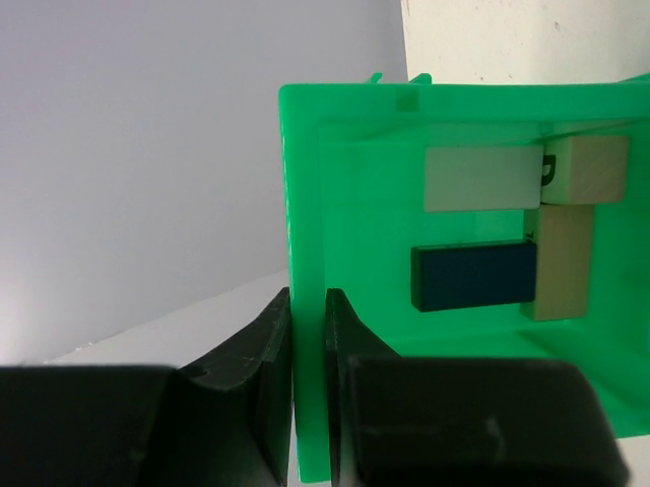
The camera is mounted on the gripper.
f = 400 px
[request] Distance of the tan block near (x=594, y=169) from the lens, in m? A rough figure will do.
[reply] 0.17m
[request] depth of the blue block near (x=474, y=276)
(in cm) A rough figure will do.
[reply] 19cm
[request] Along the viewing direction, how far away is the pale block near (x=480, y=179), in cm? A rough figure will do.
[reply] 19cm
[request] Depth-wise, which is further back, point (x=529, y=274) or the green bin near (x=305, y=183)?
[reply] point (x=529, y=274)
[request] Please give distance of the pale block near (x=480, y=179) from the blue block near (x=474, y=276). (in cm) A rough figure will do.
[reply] 5cm
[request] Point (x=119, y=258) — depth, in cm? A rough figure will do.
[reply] 69cm
